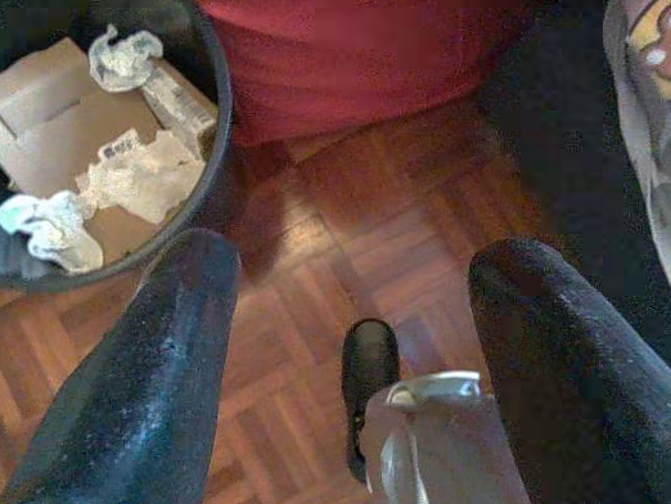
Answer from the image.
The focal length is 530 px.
Calculate the distance from the spot at (234, 464) to the parquet floor at (302, 221). I need it in cm. 31.1
Any idea how far the spot at (3, 62) is from the spot at (4, 310), in cm? 32.6
does the spot at (235, 493) sit closer to the lens than the spot at (607, 86) does No
How far into the scene is the parquet floor at (302, 221), counting from the camera, in cm? 67.0
the depth at the spot at (28, 318), in cm? 65.7
please estimate depth for the spot at (3, 62)
I need it in cm. 49.5
Estimate the distance from the camera to the spot at (234, 464). I need it in cm. 63.8
